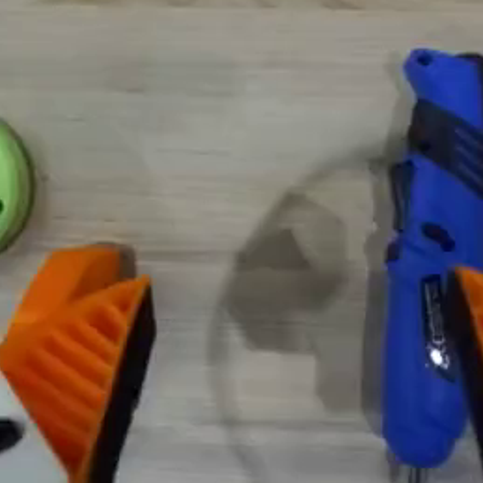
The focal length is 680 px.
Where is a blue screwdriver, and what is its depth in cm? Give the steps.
Pixel: (448, 174)
Edges: (427, 469), (453, 54)
Apparent size = √((453 - 427)² + (469 - 54)²) = 416 px
True size ≈ 20.2 cm
Depth = focal length · true size / apparent size = 680 · 20.2 / 416 = 33.0 cm
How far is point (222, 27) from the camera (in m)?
0.367
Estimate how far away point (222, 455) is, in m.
0.382
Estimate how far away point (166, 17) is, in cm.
36.9
